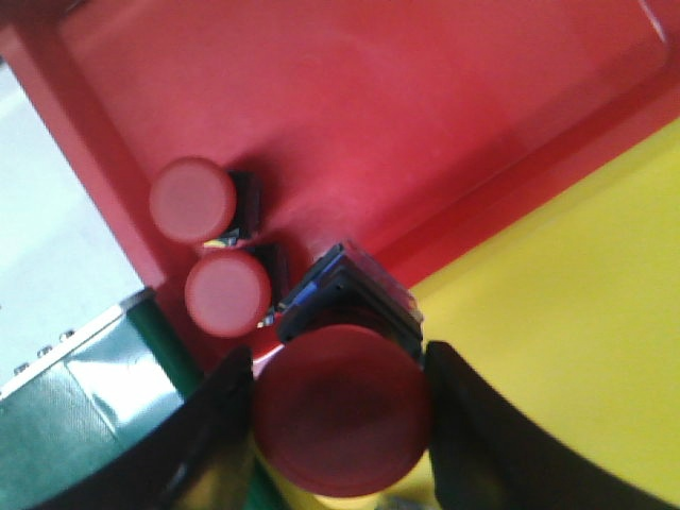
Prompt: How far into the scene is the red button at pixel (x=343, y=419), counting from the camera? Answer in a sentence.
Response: It's roughly 99 millimetres from the lens.

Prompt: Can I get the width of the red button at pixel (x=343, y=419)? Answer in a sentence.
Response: I'd put it at 33 millimetres.

